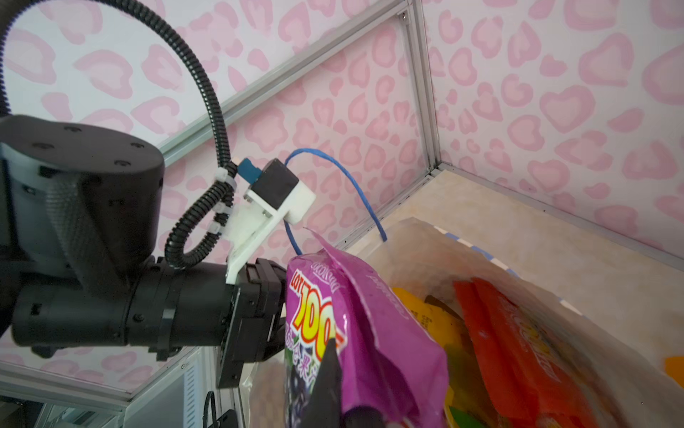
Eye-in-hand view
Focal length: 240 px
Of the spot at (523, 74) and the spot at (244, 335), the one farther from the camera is the spot at (523, 74).
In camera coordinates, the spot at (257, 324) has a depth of 16.3 cm.
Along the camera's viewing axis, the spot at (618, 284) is 36.8 cm out.
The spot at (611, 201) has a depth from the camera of 40.9 cm.
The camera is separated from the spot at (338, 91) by 53.1 cm.
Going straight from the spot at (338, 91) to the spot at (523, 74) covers 34.2 cm.
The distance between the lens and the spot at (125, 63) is 36.1 cm.
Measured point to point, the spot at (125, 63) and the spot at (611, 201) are 81.5 cm apart.
